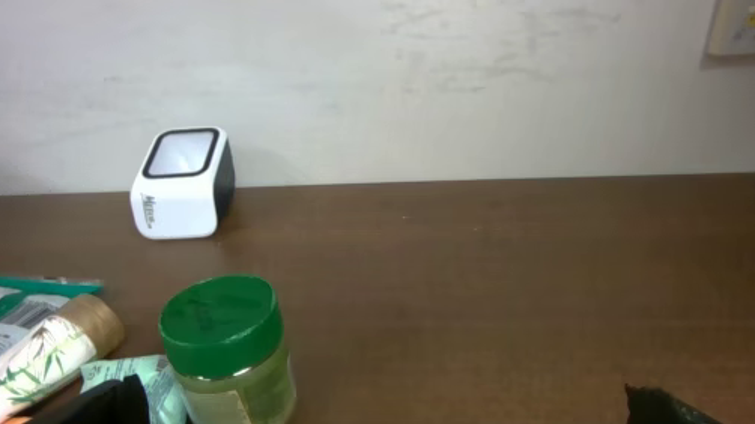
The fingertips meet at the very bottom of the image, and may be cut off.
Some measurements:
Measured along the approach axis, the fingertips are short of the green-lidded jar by 0.149m.
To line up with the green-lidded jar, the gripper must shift left.
